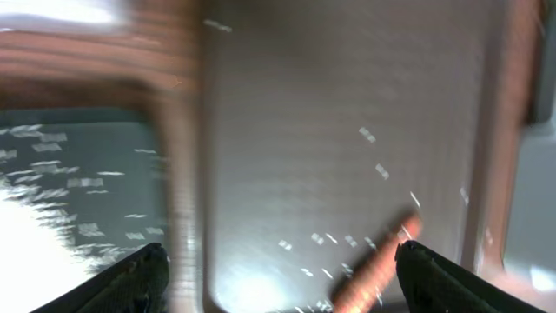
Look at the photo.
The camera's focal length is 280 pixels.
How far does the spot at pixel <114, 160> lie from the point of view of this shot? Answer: 8.8 inches
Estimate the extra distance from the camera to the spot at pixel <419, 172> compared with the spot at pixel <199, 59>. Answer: 2.3 inches
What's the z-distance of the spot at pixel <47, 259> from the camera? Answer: 8.6 inches
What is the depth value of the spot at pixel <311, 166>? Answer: 10.4 inches
